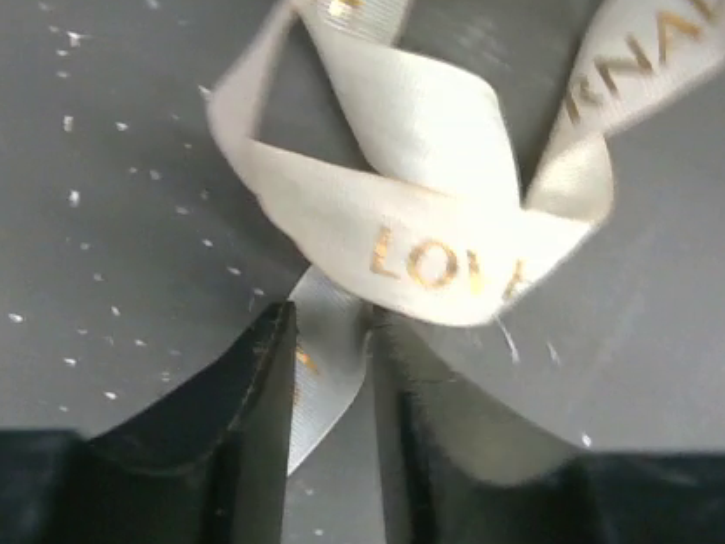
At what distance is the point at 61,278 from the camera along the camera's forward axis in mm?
145

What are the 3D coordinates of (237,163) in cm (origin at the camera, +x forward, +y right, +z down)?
(13.7, -2.6, -2.2)

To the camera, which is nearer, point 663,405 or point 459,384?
point 459,384

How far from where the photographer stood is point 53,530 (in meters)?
0.04

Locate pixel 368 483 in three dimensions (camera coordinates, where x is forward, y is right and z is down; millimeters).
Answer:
(163, 1, 49)

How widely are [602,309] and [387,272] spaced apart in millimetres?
53

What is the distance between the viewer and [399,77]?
128mm

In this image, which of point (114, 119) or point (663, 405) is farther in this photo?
point (663, 405)

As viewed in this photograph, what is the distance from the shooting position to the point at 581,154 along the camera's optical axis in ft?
0.45

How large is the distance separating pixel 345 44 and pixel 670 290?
0.09 m

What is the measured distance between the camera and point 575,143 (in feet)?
0.45

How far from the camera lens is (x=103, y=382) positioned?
15.2 cm

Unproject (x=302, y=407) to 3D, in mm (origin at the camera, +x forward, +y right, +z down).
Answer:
(156, -14, 30)

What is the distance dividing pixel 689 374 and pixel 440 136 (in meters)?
0.08

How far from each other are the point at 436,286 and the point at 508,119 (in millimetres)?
38

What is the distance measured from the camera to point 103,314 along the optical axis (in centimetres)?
14.8

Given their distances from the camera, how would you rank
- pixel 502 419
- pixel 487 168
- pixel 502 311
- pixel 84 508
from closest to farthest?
pixel 84 508
pixel 502 419
pixel 487 168
pixel 502 311

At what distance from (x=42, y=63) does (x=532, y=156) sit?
0.340ft

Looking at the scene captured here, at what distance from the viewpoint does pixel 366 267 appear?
0.14m

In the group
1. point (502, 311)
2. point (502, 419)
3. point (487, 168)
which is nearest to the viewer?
point (502, 419)

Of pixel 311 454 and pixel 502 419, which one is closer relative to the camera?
pixel 502 419

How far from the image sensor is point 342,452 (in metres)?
0.16

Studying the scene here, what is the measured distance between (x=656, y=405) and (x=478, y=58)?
0.09 meters
